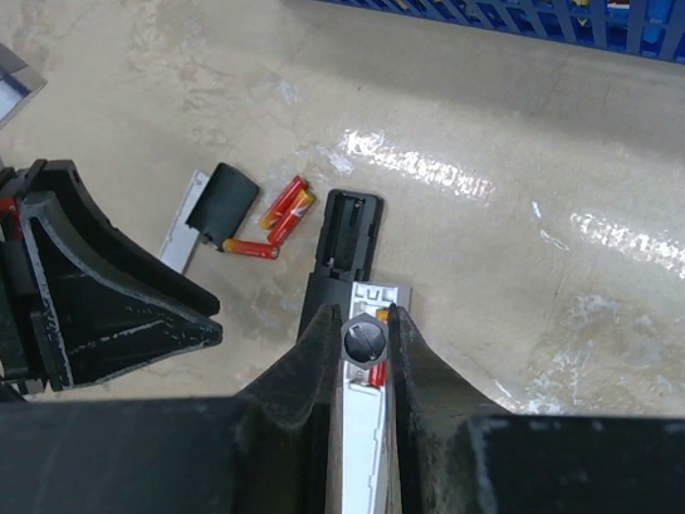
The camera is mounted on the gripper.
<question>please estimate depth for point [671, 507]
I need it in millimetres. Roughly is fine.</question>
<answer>29 millimetres</answer>
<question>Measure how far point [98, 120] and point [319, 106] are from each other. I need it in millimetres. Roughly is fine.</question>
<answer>237 millimetres</answer>
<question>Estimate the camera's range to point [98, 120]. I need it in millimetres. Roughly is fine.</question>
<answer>455 millimetres</answer>
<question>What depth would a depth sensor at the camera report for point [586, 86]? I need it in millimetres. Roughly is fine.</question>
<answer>253 millimetres</answer>
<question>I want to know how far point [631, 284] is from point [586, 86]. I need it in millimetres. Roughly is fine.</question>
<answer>107 millimetres</answer>
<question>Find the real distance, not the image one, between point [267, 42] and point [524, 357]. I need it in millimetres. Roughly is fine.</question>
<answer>280 millimetres</answer>
